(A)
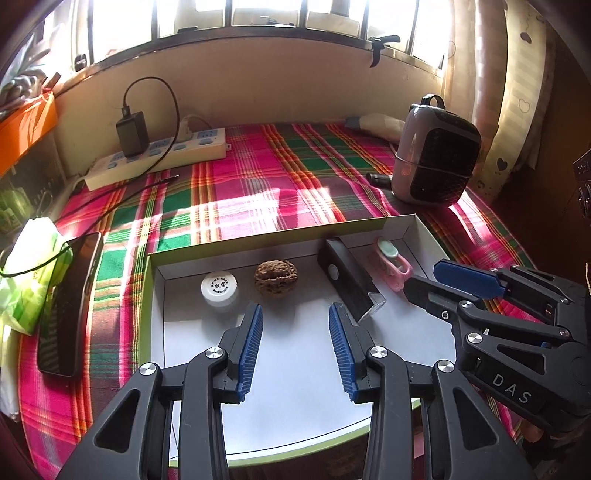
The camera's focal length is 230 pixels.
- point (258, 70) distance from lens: 0.328 m
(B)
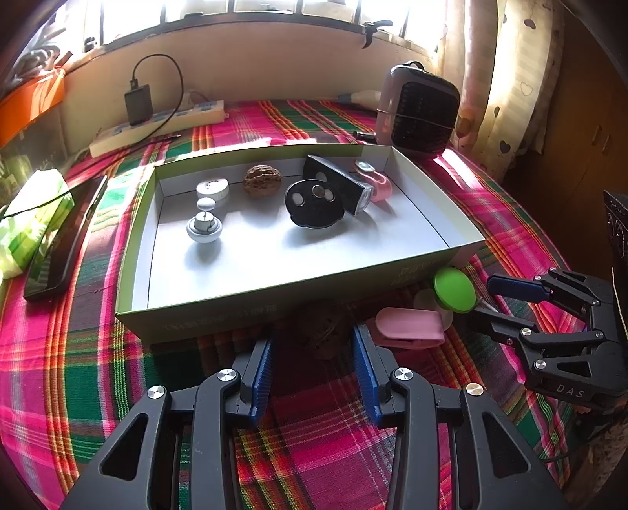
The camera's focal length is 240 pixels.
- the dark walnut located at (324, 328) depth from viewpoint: 0.115 m
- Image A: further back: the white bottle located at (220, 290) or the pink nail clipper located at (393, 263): The pink nail clipper
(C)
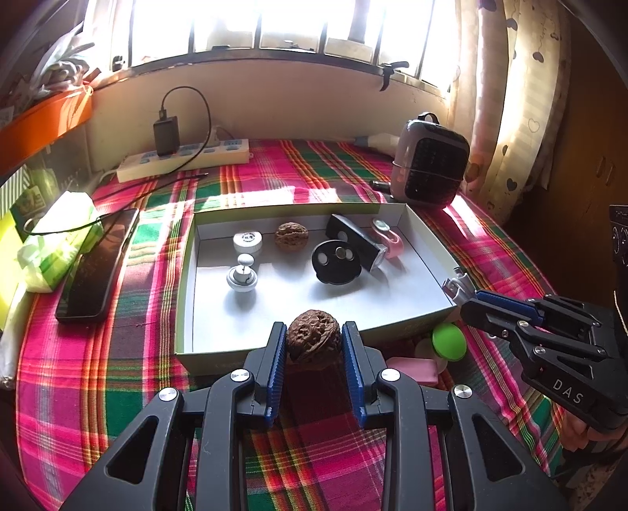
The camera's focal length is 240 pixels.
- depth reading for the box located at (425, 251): 0.253 m
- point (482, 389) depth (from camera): 0.155 m
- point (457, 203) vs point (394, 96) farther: Point (394, 96)
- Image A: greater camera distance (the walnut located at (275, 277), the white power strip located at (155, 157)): The white power strip
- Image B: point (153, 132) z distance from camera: 0.280 m
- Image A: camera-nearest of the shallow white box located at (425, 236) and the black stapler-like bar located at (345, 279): The black stapler-like bar
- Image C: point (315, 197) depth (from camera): 0.323 m
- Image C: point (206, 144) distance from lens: 0.370 m
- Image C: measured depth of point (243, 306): 0.188 m
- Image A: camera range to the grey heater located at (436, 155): 0.209 m
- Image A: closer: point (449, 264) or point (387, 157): Point (449, 264)
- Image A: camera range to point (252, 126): 0.404 m
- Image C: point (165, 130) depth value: 0.310 m
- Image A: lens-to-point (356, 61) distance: 0.347 m
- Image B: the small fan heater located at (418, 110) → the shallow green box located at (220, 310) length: 0.321 m
